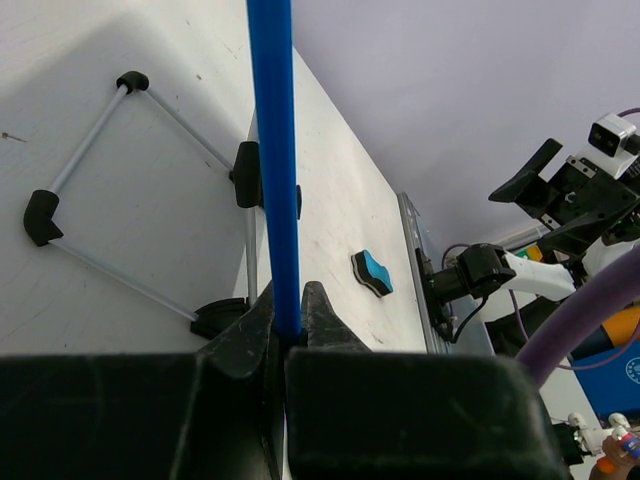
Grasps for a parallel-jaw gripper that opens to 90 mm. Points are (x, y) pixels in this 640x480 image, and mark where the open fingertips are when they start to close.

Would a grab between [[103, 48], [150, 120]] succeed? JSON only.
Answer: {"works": true}

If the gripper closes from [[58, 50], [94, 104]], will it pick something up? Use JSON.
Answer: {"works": false, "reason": "misses"}

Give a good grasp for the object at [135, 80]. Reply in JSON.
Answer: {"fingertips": [[115, 61], [143, 107]]}

